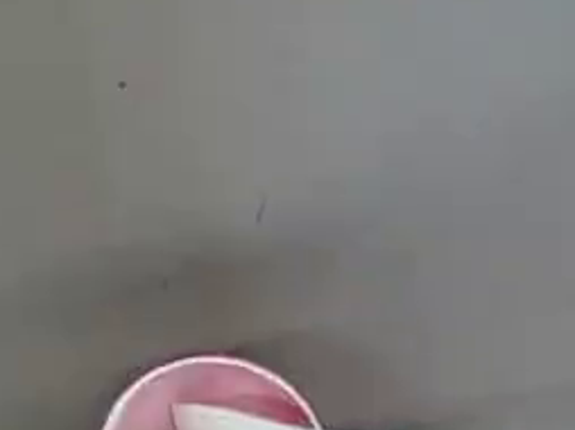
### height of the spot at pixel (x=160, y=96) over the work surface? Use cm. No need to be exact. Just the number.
0

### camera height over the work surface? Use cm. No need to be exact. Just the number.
49

